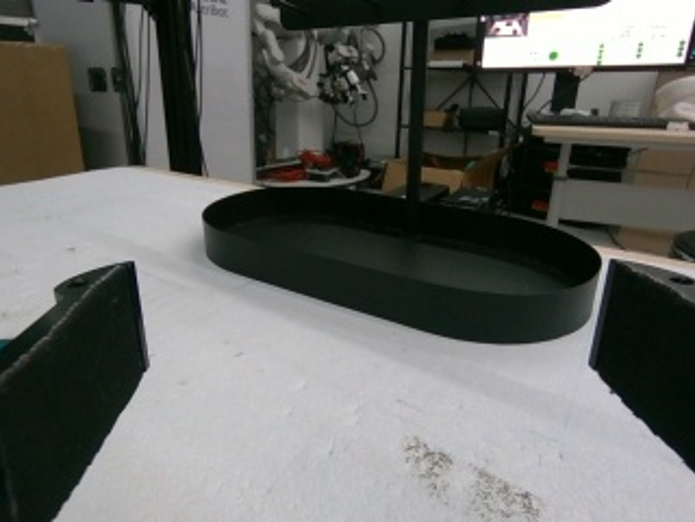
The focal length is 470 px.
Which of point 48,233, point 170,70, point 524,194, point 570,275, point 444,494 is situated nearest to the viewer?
point 444,494

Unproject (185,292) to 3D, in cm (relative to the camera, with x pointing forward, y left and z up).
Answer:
(30.5, 10.7, -2.1)

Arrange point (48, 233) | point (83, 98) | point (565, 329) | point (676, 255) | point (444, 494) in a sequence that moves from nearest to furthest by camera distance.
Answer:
point (444, 494) → point (565, 329) → point (48, 233) → point (676, 255) → point (83, 98)

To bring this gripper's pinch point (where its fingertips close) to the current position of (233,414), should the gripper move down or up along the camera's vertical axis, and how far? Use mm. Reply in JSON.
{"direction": "down", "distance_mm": 59}

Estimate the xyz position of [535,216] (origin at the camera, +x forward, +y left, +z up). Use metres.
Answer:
(2.927, -1.127, 0.270)

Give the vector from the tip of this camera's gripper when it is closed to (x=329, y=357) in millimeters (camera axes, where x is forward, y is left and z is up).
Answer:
(128, 11, -43)

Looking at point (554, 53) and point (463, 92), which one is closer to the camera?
point (554, 53)

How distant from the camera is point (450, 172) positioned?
261.3cm

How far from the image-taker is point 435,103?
3316 mm

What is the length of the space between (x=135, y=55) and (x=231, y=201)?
5.454 ft

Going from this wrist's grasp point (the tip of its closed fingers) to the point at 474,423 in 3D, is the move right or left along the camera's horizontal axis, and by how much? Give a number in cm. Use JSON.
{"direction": "right", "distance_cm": 5.1}

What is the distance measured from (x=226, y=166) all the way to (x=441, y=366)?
8.529ft

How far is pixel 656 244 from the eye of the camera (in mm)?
2156

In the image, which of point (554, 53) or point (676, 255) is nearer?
point (676, 255)

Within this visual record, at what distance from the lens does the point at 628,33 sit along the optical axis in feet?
4.794

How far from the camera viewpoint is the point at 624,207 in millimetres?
1776

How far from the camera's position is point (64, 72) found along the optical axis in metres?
1.840

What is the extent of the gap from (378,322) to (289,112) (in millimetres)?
3182

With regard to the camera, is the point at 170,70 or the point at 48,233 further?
the point at 170,70

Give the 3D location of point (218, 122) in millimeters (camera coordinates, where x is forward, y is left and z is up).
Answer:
(2547, 713, 758)

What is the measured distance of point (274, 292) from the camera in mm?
309

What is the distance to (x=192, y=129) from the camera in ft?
4.789

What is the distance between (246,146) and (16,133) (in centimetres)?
125.2

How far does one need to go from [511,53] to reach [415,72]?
4.784ft

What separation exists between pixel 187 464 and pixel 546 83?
328.2 cm

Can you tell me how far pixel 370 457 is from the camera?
0.588 ft

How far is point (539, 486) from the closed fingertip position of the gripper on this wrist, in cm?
11.4
